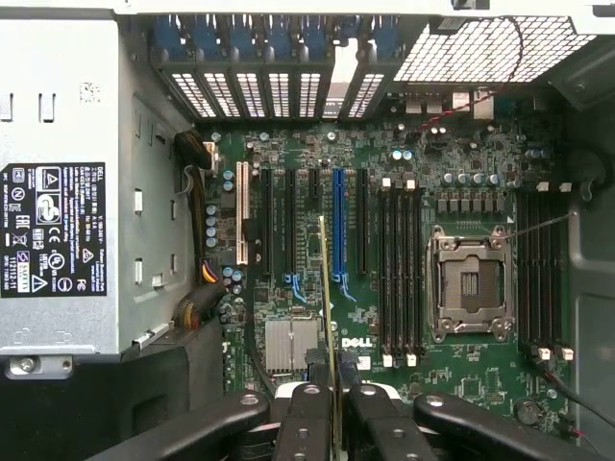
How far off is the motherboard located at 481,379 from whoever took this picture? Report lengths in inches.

13.1

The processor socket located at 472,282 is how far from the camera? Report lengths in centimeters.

33.1

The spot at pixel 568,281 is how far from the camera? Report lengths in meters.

0.335

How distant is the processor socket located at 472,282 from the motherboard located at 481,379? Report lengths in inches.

3.4

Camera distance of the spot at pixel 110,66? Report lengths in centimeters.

18.2

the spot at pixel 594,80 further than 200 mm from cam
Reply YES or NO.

YES

